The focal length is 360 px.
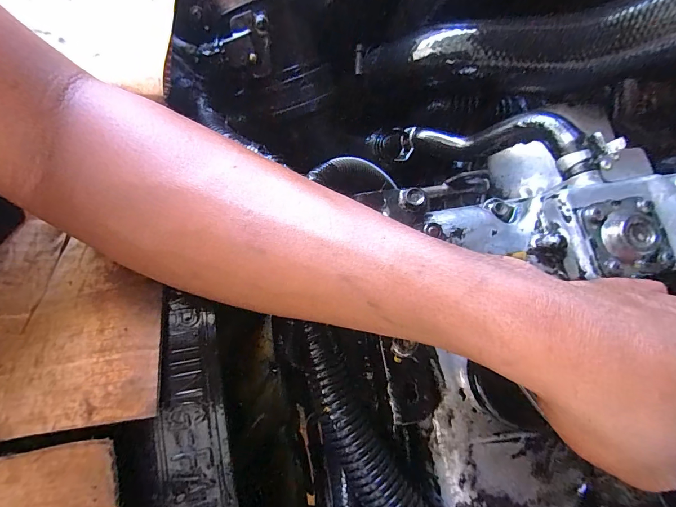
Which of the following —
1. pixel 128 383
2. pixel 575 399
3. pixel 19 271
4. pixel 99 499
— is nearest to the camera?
pixel 575 399

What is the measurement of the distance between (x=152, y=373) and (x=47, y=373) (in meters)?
0.063

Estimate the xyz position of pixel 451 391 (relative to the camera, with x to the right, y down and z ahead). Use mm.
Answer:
(67, 81, 210)

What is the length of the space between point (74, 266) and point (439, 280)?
22.5cm

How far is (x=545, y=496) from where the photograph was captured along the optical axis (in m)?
0.201

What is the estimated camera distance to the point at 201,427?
0.198m

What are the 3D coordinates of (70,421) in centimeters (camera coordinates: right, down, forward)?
(-13.7, 8.6, 18.3)

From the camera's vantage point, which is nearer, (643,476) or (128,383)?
(643,476)

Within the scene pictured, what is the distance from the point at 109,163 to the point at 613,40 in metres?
0.371

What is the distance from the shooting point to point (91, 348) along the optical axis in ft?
0.652

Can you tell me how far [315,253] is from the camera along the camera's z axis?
0.149 meters

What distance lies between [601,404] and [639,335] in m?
0.028

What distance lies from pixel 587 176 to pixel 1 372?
0.379 m

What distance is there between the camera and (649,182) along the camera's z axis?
233 mm

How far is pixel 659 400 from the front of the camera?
0.122 metres

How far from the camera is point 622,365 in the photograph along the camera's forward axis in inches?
4.76

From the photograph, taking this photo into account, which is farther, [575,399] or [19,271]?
[19,271]

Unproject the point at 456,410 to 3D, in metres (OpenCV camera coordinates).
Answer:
(0.069, 0.092, 0.208)

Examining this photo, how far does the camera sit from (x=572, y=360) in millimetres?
122

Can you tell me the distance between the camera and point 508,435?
203mm

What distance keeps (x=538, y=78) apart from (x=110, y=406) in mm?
398

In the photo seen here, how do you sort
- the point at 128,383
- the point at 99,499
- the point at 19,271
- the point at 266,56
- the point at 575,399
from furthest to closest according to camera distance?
the point at 266,56 > the point at 19,271 > the point at 128,383 > the point at 99,499 > the point at 575,399

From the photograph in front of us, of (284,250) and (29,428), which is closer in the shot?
(284,250)
